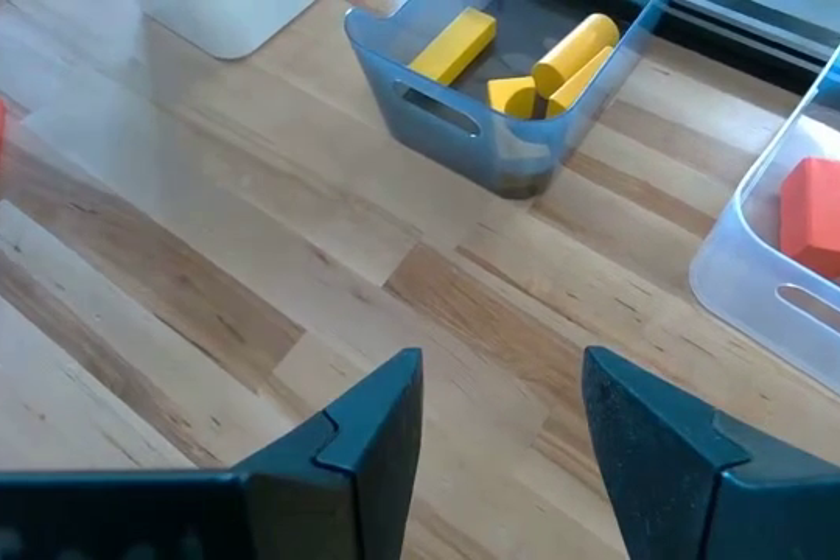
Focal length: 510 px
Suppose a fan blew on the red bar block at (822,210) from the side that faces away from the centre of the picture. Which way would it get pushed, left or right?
left
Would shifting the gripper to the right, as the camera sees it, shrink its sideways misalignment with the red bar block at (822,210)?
yes
